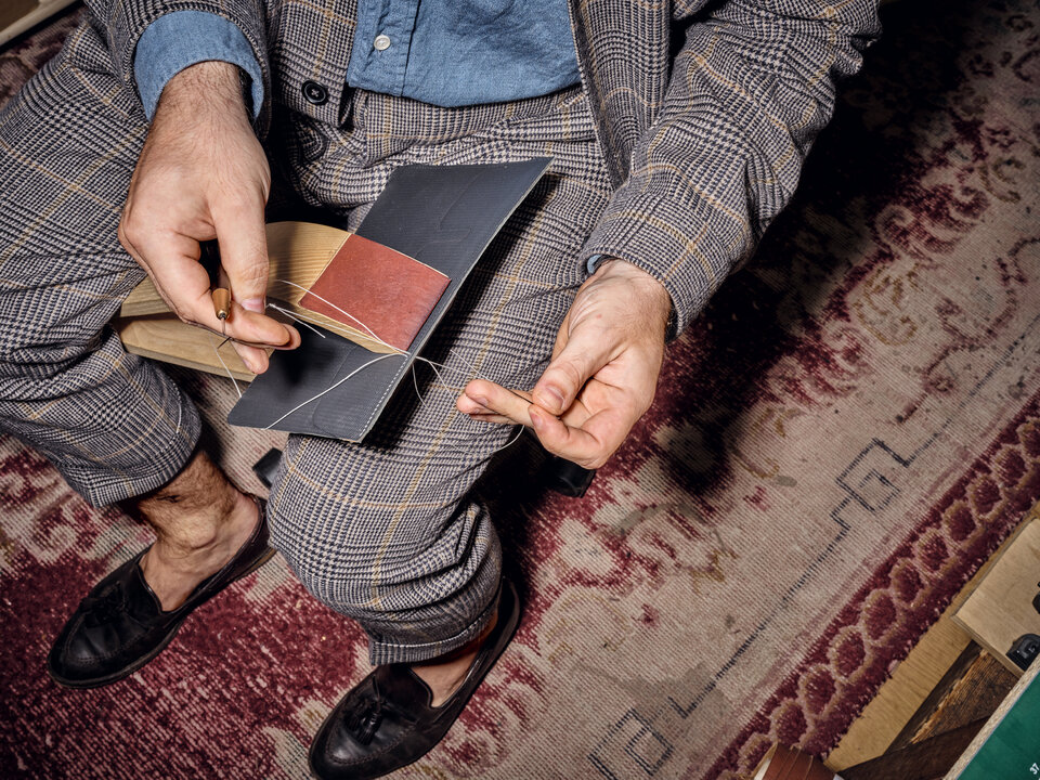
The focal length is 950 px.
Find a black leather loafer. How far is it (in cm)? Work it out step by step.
Location: (135, 618)
Opposite edges: (49, 672), (265, 537)
Apparent span = √((265 − 49)² + (672 − 537)²) = 255 px
Real span ≈ 24.3 cm
Distance = focal length × real span ÷ apparent span = 950 × 24.3 ÷ 255 = 90.5 cm
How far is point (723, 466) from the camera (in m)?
1.033
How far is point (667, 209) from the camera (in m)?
0.680
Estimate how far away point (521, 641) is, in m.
0.949
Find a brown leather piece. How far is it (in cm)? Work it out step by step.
Location: (377, 291)
Opposite edges: (317, 278), (436, 302)
Apparent span = √((436 − 317)² + (302 − 278)²) = 121 px
Real span ≈ 8.3 cm
Distance = focal length × real span ÷ apparent span = 950 × 8.3 ÷ 121 = 65.2 cm
